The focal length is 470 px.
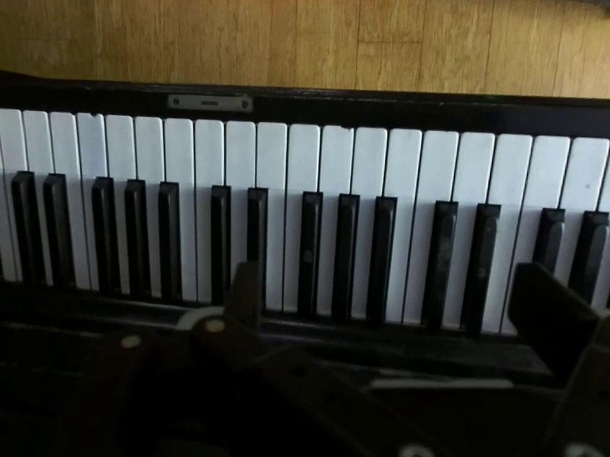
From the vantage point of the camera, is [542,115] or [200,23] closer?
[542,115]

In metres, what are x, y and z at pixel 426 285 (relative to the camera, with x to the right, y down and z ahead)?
(0.090, 0.042, 0.347)

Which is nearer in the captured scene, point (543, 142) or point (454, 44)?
point (543, 142)

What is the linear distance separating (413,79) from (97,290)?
0.83m

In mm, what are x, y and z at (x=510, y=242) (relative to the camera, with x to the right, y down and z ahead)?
(145, 10, 332)

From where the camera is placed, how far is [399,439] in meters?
0.07

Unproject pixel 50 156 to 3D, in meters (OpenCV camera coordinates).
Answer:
(-0.201, -0.057, 0.364)

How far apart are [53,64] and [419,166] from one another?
1082mm

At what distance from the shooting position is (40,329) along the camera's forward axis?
364 millimetres

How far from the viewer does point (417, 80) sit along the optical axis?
1.01 m

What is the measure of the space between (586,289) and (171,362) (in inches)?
12.44

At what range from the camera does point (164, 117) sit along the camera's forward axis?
0.36 meters

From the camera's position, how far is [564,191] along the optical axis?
1.045 feet

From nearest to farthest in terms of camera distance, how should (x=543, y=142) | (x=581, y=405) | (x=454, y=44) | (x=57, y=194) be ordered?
(x=581, y=405) < (x=543, y=142) < (x=57, y=194) < (x=454, y=44)

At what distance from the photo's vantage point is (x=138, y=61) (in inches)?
42.18

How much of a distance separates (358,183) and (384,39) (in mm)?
767

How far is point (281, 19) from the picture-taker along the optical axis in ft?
3.32

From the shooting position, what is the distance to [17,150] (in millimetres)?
366

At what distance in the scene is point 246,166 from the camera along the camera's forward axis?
34.5 centimetres

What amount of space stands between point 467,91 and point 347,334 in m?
0.81

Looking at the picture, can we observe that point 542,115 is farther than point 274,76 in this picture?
No

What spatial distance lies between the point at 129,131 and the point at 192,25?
794 millimetres

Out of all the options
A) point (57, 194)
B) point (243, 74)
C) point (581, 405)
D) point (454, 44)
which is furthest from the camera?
point (243, 74)
